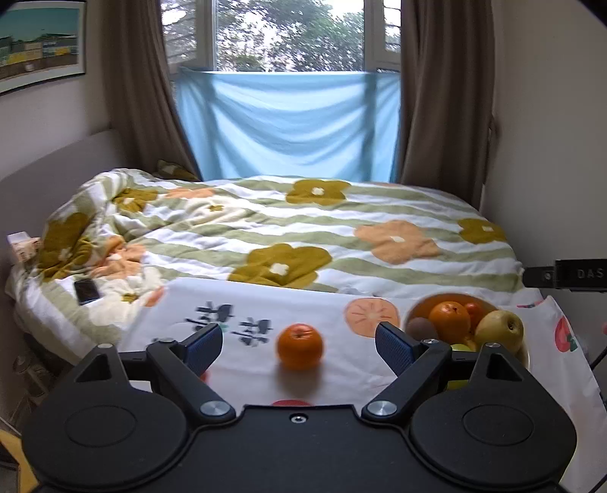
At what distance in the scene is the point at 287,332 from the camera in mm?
329

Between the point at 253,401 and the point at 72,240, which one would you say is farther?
the point at 72,240

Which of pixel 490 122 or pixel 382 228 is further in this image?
pixel 490 122

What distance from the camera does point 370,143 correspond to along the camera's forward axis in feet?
4.905

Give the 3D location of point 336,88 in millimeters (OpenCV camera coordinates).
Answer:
(208, -967, 1337)

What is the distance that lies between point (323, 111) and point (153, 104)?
1.008 m

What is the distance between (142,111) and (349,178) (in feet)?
4.433

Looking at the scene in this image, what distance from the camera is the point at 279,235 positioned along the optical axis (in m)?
0.967

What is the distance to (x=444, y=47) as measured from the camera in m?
0.931

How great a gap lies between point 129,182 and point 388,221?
126.4cm

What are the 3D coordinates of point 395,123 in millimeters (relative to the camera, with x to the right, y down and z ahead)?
(550, -800, 1405)

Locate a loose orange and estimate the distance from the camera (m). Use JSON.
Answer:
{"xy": [300, 346], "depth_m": 0.315}

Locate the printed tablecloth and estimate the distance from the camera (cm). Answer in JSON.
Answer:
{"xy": [247, 364], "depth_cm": 33.8}

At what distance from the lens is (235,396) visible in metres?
0.298

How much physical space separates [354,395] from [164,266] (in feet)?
2.490

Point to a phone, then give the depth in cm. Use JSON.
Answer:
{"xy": [86, 291], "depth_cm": 71.7}

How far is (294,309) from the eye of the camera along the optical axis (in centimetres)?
41.9

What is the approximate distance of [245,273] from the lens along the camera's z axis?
81.5 centimetres

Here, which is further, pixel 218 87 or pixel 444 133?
pixel 218 87

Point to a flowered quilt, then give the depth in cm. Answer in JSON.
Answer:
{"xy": [304, 235], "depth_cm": 94.8}

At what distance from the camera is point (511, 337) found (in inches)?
10.83
